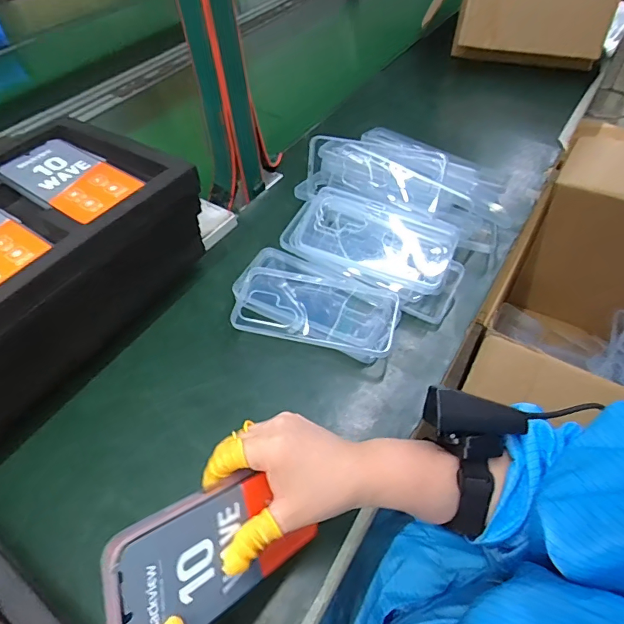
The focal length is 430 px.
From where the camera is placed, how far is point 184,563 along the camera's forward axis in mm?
252

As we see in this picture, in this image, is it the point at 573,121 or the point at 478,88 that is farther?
the point at 478,88

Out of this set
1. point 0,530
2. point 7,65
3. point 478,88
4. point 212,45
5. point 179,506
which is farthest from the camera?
point 7,65

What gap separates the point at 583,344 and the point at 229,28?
851mm

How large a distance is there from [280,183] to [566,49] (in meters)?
0.597

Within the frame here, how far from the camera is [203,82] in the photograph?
1.642ft

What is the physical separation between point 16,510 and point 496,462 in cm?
39.8

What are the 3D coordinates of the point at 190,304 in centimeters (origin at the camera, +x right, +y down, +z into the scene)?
(-14.3, -0.8, 50.8)

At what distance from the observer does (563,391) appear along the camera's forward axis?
53.2cm

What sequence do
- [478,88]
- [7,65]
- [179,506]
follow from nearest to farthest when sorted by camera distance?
[179,506], [478,88], [7,65]

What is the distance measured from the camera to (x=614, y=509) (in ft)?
0.685

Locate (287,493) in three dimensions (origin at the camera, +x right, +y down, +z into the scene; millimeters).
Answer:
(-16, 116, 278)

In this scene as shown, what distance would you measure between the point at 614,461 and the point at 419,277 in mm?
289

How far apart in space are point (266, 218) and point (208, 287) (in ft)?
0.458

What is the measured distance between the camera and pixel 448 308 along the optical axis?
0.492m

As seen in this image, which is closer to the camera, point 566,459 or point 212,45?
point 566,459

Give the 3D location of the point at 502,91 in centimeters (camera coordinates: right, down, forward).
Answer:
(38.6, -44.7, 86.2)

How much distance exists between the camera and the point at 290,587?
13.31 inches

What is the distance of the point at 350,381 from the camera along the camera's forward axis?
442 millimetres

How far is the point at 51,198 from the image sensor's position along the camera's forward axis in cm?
42.6

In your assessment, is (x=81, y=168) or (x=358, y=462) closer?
(x=358, y=462)

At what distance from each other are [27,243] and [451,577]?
52.4 centimetres

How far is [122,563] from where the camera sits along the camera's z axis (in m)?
0.222
